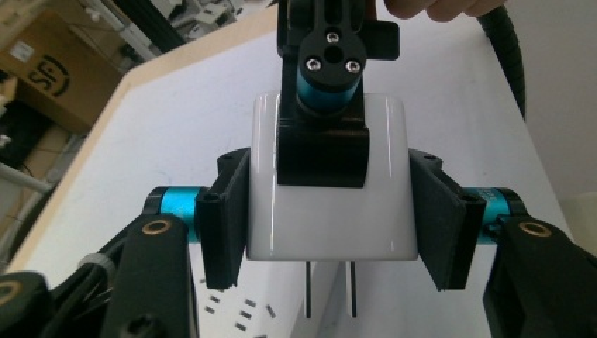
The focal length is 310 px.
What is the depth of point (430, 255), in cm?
8.5
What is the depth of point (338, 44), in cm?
7.9
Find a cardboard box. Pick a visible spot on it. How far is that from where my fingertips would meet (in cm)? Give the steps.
Where the fingertips would meet: pixel (324, 189), depth ≈ 11.4 cm
Cardboard box: pixel (69, 79), depth ≈ 206.8 cm
Ahead = object depth − fingertip depth = 206.8 − 11.4 = 195.4 cm
Right of the fingertips ≈ -157.3 cm
Down from the fingertips ≈ -61.8 cm
Distance = √(ahead² + right² + down²) = √(195.4² + (-157.3)² + (-61.8)²) = 258.3 cm
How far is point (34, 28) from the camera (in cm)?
191.7
